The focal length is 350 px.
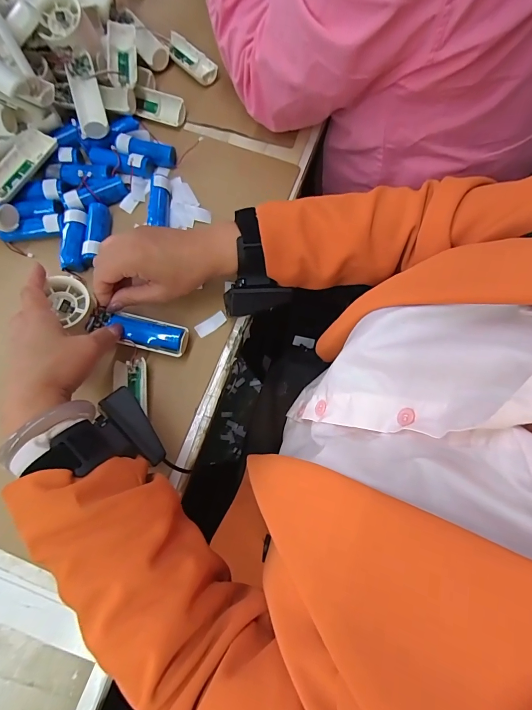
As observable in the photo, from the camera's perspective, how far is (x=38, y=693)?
0.29 meters

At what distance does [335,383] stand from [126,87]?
44.3cm

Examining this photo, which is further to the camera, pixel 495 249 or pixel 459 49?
pixel 459 49

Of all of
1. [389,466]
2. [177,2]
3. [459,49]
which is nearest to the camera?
[389,466]

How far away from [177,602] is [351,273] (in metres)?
0.31

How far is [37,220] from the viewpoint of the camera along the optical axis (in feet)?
1.29

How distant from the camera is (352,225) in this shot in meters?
0.33

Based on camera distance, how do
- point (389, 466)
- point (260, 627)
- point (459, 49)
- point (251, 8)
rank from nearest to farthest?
point (389, 466) → point (260, 627) → point (459, 49) → point (251, 8)

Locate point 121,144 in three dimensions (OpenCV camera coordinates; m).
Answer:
(-0.175, -0.255, 0.427)

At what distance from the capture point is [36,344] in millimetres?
270

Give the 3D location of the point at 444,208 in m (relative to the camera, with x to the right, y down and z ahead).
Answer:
(0.156, -0.128, 0.308)

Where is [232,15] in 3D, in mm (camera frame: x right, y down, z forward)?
(-36, -368, 381)

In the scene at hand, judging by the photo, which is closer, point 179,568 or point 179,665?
point 179,665

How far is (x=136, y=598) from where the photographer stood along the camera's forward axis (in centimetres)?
20.7

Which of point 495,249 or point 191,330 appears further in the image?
point 191,330

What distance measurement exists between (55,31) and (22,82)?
93 mm

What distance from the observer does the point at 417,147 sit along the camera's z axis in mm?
366

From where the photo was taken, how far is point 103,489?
9.18 inches

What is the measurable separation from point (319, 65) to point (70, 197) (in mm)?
297

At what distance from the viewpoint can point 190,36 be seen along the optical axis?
1.844 feet

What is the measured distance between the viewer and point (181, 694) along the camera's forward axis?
0.630 feet

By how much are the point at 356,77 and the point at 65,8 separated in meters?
0.35

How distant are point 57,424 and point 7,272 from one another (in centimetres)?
25.5
